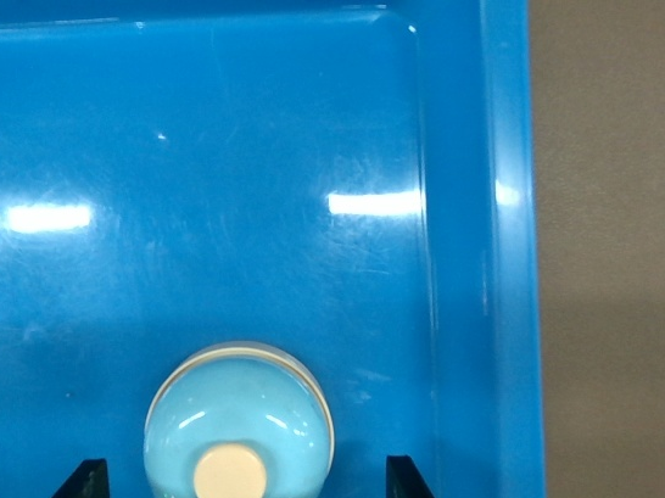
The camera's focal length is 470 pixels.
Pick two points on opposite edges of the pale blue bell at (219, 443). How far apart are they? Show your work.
Physical size ≈ 5.8 cm
Opposite edges: (145, 443), (333, 443)
Size in the image = 333 - 145 = 188 px
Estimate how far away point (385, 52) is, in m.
0.16
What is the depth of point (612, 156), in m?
0.17
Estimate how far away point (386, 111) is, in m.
0.17
